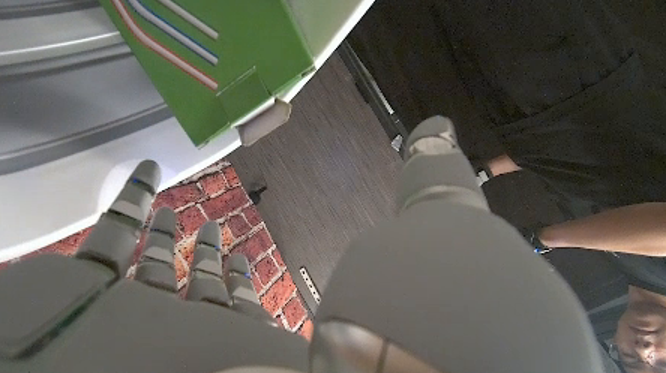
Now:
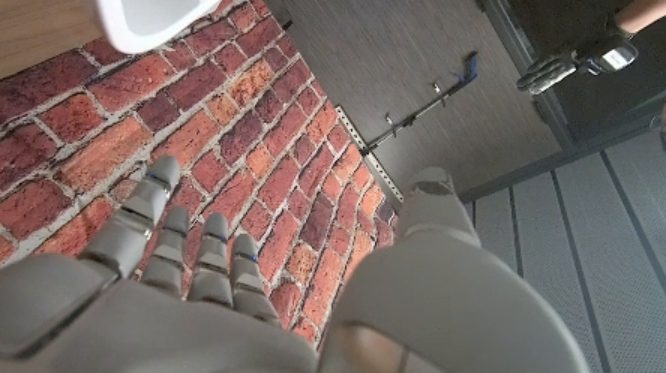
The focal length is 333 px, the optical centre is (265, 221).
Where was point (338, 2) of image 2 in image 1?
[308, 180]
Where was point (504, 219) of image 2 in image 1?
out of view
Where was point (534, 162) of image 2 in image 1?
hidden
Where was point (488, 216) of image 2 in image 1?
out of view
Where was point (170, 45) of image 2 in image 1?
hidden
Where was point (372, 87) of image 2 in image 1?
[336, 256]
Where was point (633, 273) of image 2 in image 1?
out of view
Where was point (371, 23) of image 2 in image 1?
[336, 201]
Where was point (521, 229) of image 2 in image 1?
out of view
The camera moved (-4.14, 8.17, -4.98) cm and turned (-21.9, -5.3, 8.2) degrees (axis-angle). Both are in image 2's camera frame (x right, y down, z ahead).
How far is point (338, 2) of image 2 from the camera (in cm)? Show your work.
Match in image 1: (308, 180)
Lens distortion: small, but non-square pixels can throw off triangulation
Depth ≈ 167.4 cm
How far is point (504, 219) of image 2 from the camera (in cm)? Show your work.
Match in image 1: out of view, so can't triangulate
Depth ≈ 181.2 cm
